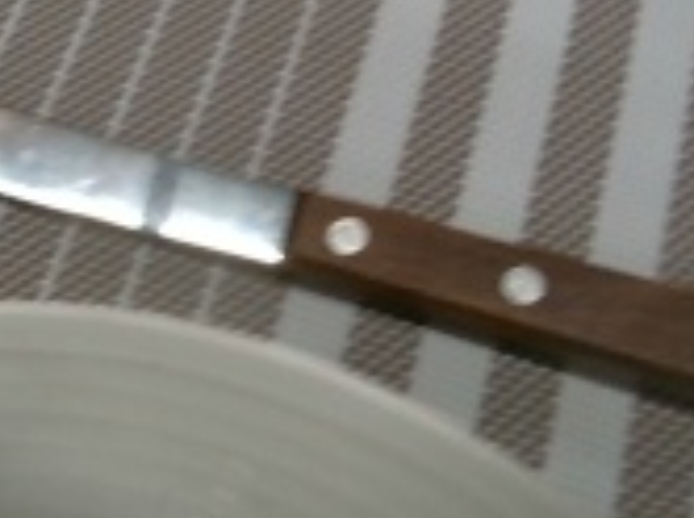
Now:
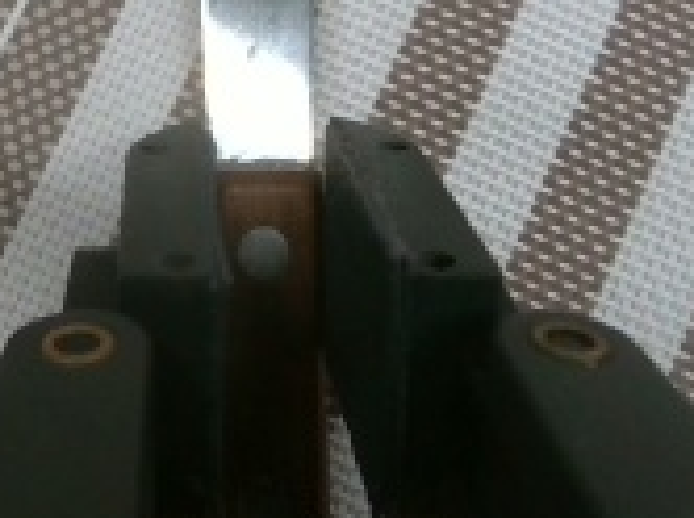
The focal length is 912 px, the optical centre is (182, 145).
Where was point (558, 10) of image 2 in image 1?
[650, 91]
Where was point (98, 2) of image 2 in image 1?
[325, 113]
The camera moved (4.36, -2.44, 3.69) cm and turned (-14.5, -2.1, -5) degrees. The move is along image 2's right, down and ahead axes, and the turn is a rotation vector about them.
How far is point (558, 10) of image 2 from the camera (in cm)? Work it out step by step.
Same point in image 1: (650, 91)
Lens distortion: small
Without the rotation = (650, 91) rotated by (14.5, 2.1, 5) degrees = (728, -106)
Parallax in x = 728 − 558 = 170 px
Pixels from centre = 728 − 182 = 546 px
Depth = (focal length × move right − pixels from centre × move ahead) / parallax = (912 × 4.36 − 546 × 3.69) / 170 = (3976.32 − 2014.74) / 170 = 1961.58 / 170 = 11.5 cm
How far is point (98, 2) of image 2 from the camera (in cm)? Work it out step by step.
Same point in image 1: (325, 113)
Lens distortion: small
Without the rotation = (325, 113) rotated by (14.5, 2.1, 5) degrees = (379, -111)
Parallax in x = 379 − 98 = 281 px
Pixels from centre = 379 − 182 = 197 px
Depth = (focal length × move right − pixels from centre × move ahead) / parallax = (912 × 4.36 − 197 × 3.69) / 281 = (3976.32 − 726.93) / 281 = 3249.39 / 281 = 11.6 cm
